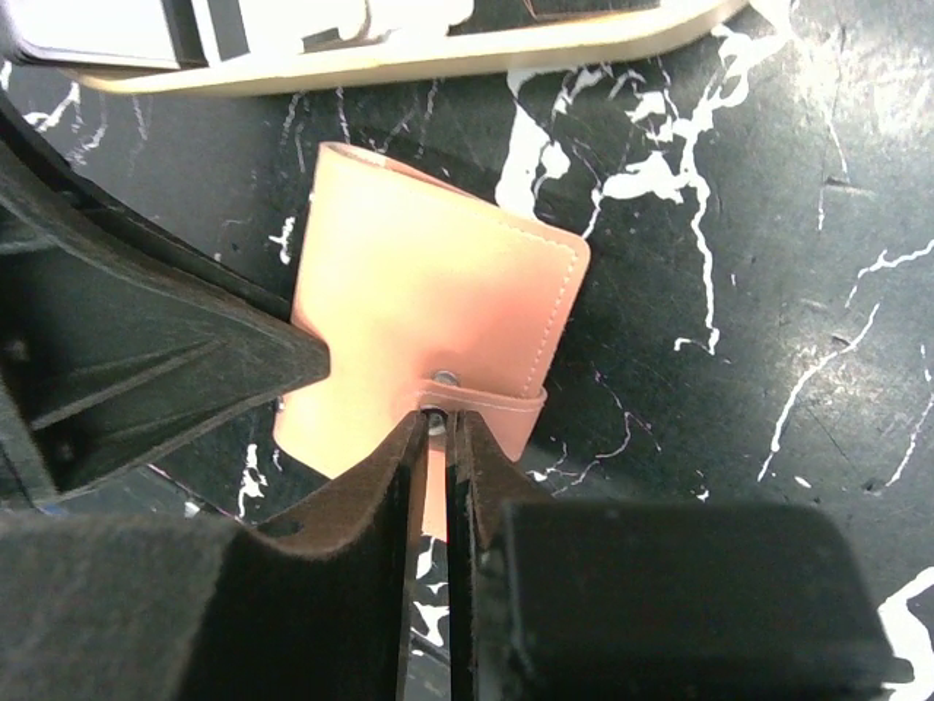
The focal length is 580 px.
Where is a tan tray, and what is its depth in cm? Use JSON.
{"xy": [637, 35], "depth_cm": 9.4}
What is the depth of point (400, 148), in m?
0.162
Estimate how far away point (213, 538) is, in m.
0.033
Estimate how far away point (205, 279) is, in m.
0.162
